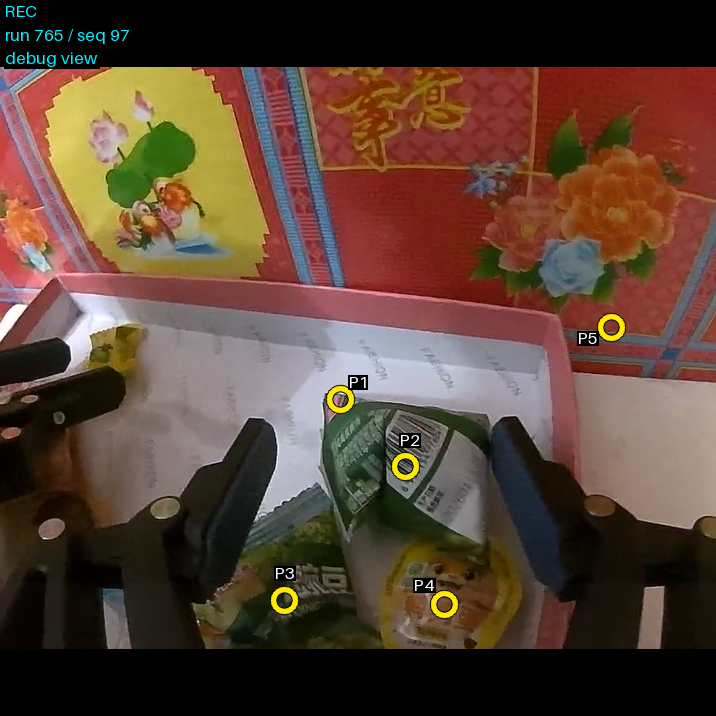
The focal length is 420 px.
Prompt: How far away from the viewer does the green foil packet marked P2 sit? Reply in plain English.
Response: Looking through the camera, the green foil packet marked P2 is about 4.1 inches away.

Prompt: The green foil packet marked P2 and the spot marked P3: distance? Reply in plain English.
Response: The distance from the green foil packet marked P2 to the spot marked P3 is 1.9 inches.

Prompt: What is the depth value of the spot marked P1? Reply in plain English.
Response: As far as I can tell, the spot marked P1 is 5.3 inches from the camera.

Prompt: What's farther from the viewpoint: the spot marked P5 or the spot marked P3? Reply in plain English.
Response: Looking at the spot marked P5 and the spot marked P3, the one further back is the spot marked P5.

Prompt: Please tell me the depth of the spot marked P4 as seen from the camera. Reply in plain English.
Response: The estimated depth of the spot marked P4 from the camera is 3.5 inches.

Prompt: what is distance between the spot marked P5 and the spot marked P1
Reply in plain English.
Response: The actual distance between the spot marked P5 and the spot marked P1 is close to 4.1 inches.

